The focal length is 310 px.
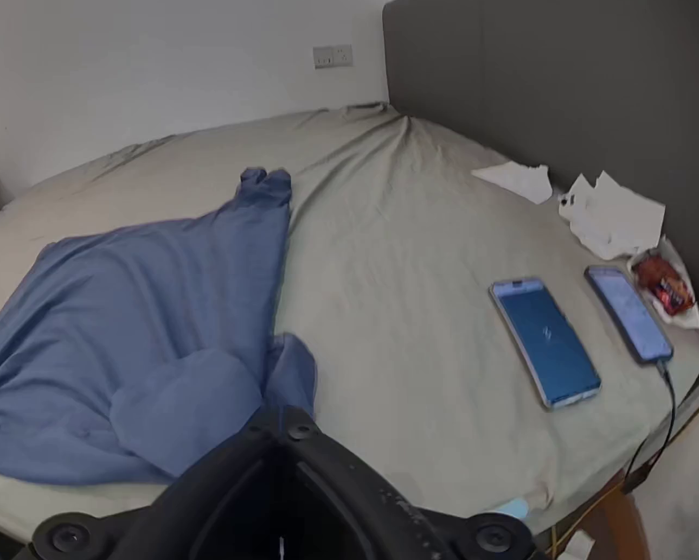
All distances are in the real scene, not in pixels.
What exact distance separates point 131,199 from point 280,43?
994mm

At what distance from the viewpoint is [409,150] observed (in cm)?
72.9

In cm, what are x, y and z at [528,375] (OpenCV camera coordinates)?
(16.9, 8.6, 25.1)

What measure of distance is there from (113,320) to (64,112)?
1499 mm

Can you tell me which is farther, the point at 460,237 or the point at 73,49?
the point at 73,49

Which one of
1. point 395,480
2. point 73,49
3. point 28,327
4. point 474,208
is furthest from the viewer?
point 73,49

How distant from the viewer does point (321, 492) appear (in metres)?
0.07

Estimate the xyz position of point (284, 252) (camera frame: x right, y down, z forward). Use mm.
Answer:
(-84, -37, 397)

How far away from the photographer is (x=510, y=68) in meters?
0.55

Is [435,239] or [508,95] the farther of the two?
[508,95]

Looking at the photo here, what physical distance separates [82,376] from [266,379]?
197mm

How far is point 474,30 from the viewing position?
1.955 ft

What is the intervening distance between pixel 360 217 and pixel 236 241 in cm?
19.2

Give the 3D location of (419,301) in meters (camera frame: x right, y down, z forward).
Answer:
(0.076, 0.023, 0.328)

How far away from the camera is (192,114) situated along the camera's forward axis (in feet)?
3.73

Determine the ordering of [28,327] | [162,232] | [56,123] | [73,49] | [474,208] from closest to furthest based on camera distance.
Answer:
[28,327] < [162,232] < [474,208] < [73,49] < [56,123]

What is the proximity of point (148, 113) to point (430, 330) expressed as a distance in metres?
1.48

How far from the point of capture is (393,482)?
0.619 ft

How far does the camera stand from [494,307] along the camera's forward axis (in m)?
0.32

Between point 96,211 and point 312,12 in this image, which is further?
point 312,12

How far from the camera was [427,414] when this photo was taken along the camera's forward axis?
0.754 feet

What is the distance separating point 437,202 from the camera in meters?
0.50

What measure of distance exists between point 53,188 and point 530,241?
5.204ft
